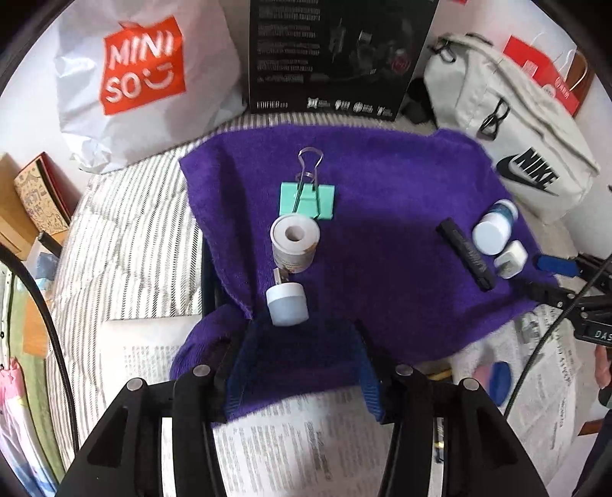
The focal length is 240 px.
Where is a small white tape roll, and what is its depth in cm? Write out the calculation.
Pixel: (294, 233)
Edges: (284, 268), (301, 214)
Apparent size = sqrt((301 - 284)**2 + (268 - 214)**2) = 57 px
Real size ~ 3.6 cm
Distance from the camera = focal length * real size / apparent size = 240 * 3.6 / 57 = 15.2 cm
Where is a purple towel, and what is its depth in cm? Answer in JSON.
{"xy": [383, 268], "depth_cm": 17.1}
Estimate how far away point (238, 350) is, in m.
0.091
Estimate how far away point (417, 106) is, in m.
0.286
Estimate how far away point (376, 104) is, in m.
0.257
